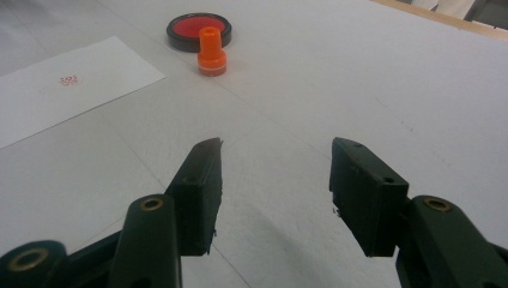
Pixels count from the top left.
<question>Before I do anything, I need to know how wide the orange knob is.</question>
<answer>1.8 cm.</answer>
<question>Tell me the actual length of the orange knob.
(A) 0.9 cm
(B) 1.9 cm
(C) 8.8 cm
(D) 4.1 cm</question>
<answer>(D)</answer>
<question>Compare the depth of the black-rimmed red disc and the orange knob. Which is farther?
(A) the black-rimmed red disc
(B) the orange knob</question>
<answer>(A)</answer>
